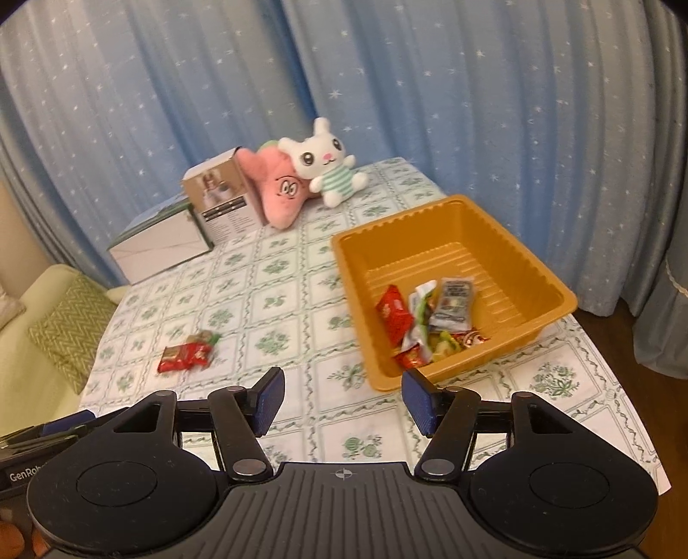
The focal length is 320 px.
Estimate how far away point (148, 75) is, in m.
0.705
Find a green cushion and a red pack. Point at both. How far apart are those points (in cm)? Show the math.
Green cushion: at (70, 333), depth ≈ 98.9 cm
Red pack: at (397, 319), depth ≈ 35.7 cm
Offset across the image ≈ 121.0 cm
Depth offset = 98.9 − 35.7 = 63.2 cm
Straight-line distance = √(offset across the image² + depth offset²) = √(121.0² + 63.2²) = 136.5 cm
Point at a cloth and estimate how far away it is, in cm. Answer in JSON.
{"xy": [268, 290], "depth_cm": 52.6}
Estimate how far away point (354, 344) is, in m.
0.392
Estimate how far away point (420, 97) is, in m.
0.743
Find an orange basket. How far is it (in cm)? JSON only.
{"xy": [447, 237], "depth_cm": 47.2}
